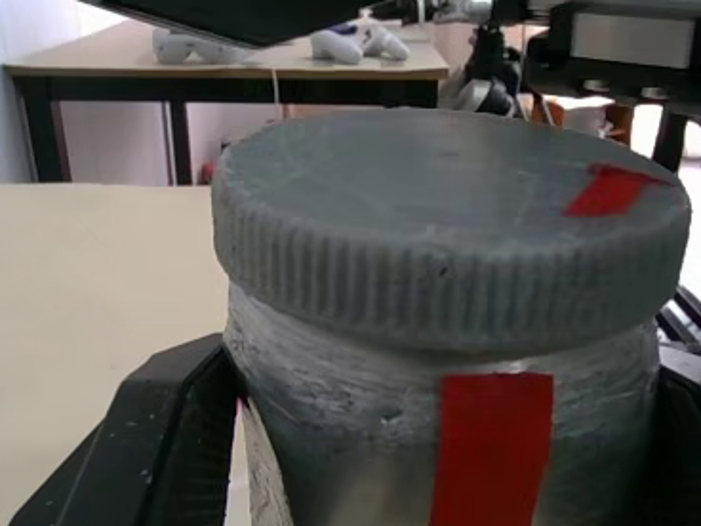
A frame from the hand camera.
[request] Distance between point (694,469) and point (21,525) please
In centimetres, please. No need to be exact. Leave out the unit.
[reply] 6
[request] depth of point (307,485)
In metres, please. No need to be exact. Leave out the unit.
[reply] 0.07
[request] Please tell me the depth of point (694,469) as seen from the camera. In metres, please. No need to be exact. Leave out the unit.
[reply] 0.07
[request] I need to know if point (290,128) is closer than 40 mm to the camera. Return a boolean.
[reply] False
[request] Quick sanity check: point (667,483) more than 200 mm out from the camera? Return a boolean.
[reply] False
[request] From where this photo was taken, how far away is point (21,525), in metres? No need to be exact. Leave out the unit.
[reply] 0.06
